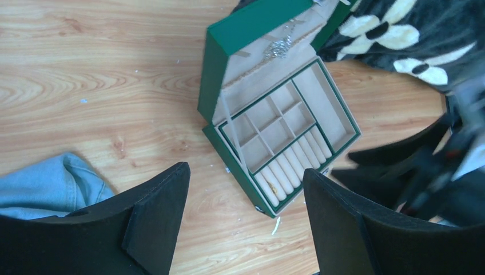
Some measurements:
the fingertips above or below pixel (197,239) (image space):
above
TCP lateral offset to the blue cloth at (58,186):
left: 22.6 cm
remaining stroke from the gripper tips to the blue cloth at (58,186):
5.9 cm
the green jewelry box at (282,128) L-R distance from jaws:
right: 5.5 cm
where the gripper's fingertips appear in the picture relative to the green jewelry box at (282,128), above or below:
below
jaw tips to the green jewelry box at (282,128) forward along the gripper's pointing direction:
19.5 cm
